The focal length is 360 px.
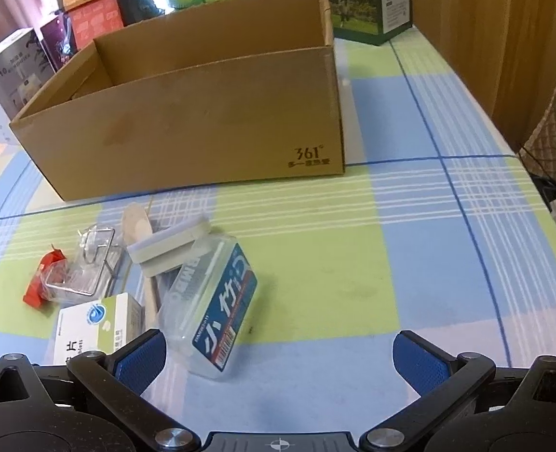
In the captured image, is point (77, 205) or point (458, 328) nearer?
point (458, 328)

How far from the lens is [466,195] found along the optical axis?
0.295 meters

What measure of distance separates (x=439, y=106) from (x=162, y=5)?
52.5cm

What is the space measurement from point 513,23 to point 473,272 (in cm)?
71.4

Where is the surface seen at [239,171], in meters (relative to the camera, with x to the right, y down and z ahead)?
(-0.036, -0.052, 0.338)

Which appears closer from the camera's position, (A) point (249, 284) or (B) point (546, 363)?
(B) point (546, 363)

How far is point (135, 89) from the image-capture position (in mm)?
266

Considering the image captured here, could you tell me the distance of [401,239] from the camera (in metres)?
0.277

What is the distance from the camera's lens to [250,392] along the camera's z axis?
218 millimetres

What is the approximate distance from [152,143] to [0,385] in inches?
11.11

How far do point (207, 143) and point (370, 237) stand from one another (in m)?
0.162

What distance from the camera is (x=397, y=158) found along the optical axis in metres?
0.338

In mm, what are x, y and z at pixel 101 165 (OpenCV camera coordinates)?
(-183, -65, 339)

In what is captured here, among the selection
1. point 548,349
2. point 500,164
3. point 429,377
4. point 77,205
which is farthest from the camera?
point 77,205

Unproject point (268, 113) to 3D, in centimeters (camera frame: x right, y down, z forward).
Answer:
(-0.8, -9.2, 28.5)

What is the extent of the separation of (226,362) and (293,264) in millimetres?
92

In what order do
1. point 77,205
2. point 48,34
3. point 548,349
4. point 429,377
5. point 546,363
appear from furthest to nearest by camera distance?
point 48,34 → point 77,205 → point 548,349 → point 429,377 → point 546,363

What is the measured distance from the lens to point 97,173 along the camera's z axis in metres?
0.350

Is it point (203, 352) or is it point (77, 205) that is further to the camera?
point (77, 205)

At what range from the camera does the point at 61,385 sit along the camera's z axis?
0.240ft

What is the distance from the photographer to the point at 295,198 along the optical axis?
32.7 cm

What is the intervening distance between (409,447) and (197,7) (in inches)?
19.15

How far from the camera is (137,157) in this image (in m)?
0.329
